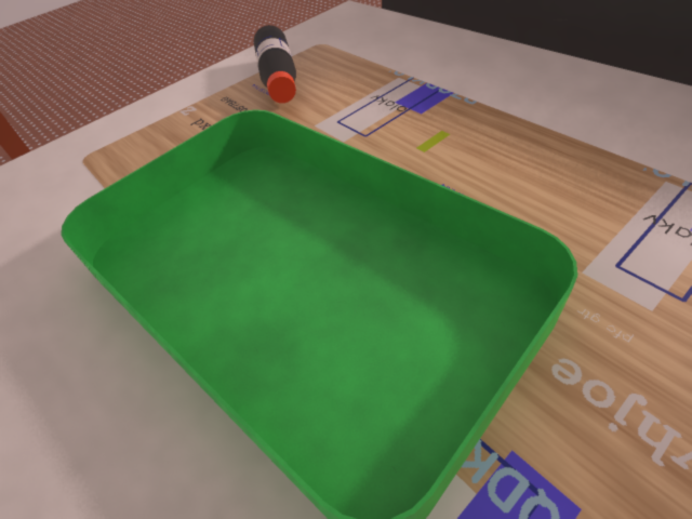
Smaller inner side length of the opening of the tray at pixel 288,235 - 7.9 in
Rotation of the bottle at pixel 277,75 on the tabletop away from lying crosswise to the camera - 78°
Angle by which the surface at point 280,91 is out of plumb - 0°
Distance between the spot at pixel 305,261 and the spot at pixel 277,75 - 9.5 in
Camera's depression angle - 49°
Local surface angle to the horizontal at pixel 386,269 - 0°
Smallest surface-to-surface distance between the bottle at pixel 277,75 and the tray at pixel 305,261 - 2.8 in
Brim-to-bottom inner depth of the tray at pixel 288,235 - 1.6 in
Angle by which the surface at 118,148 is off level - 0°
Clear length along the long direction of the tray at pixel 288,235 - 12.6 in
